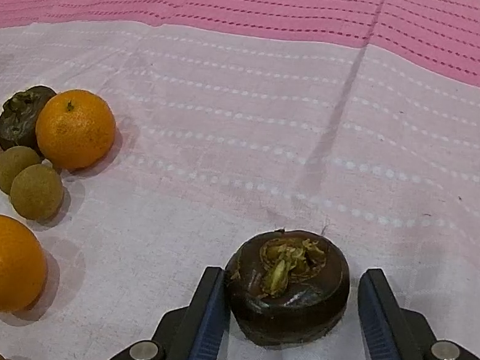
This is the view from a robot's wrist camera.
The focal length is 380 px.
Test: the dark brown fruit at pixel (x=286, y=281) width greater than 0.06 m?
No
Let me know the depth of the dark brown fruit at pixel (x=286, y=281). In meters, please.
0.105
